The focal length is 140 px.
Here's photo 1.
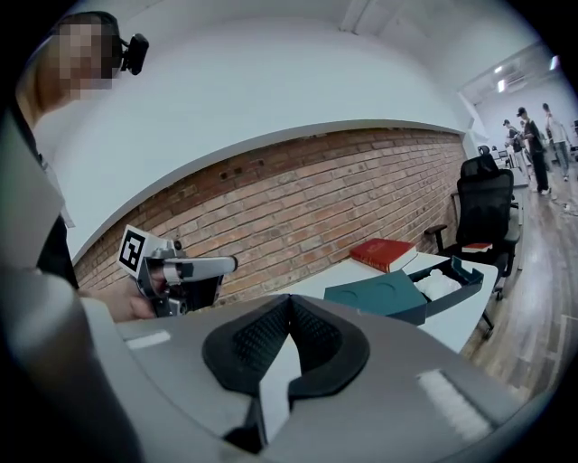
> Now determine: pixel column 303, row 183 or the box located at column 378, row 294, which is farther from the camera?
Pixel column 303, row 183.
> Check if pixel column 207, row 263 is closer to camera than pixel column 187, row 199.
Yes.
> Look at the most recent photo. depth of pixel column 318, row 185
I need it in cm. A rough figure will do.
68 cm.
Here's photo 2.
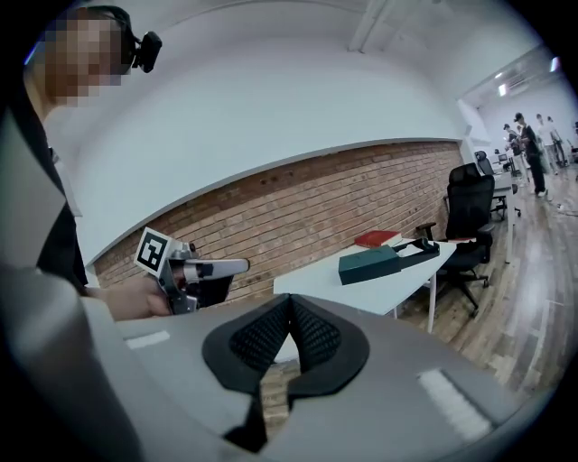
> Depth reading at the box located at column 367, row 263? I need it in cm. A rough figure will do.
48 cm.
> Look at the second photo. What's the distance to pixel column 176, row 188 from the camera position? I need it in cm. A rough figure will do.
67 cm.
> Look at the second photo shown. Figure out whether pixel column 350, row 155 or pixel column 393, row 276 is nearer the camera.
Pixel column 393, row 276.
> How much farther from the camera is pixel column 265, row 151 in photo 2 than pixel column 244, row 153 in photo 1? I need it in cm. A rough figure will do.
12 cm.
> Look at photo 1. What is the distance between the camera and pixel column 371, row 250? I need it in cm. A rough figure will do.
57 cm.
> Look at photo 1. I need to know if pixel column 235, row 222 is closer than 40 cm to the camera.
No.
